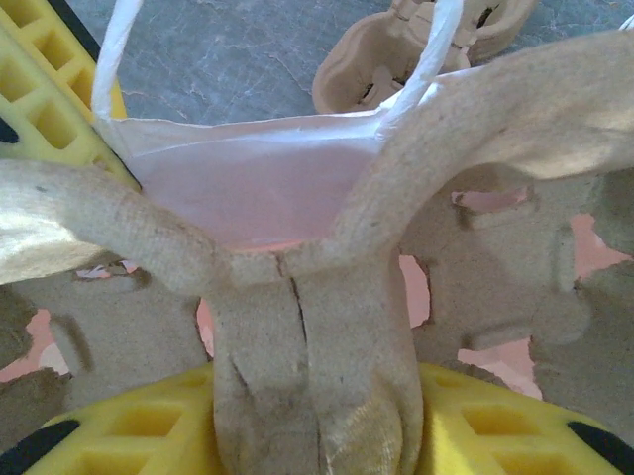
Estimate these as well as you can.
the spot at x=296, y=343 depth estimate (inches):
2.6
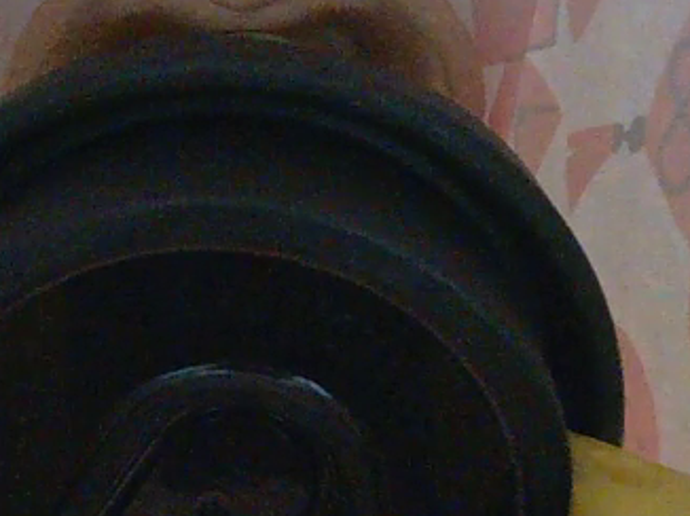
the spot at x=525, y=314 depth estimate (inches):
3.4
